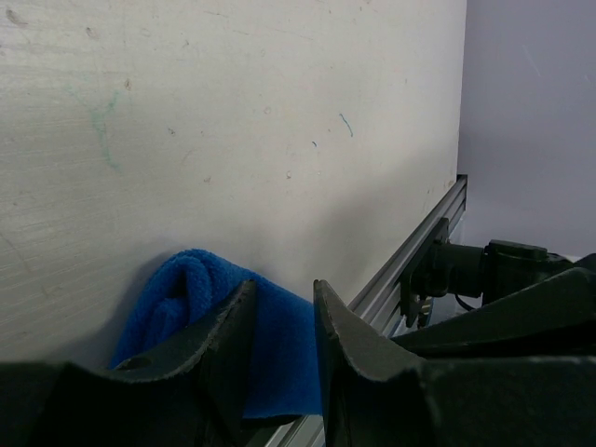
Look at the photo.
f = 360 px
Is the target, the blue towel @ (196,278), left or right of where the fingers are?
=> left
